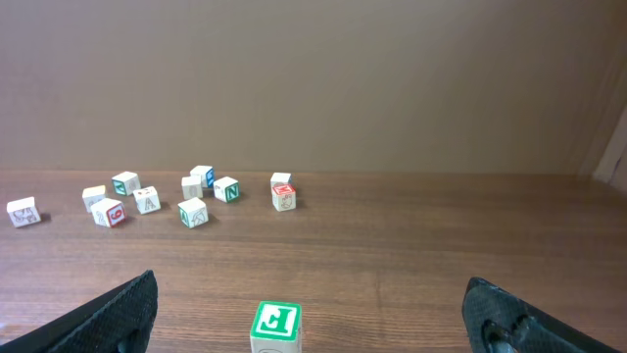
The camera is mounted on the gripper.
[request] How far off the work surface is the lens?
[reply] It's 266 millimetres up.
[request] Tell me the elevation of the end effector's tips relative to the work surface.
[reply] The tips are 194 millimetres up.
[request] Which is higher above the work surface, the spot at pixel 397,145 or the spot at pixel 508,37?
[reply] It's the spot at pixel 508,37.
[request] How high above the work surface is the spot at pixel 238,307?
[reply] Its height is 0 millimetres.
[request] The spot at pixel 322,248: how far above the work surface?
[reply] Its height is 0 millimetres.
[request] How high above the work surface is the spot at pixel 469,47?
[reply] Its height is 235 millimetres.
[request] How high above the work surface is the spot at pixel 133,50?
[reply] Its height is 228 millimetres.
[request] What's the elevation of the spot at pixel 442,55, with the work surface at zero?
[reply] It's 222 millimetres up.
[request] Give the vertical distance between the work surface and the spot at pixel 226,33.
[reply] Its height is 255 millimetres.
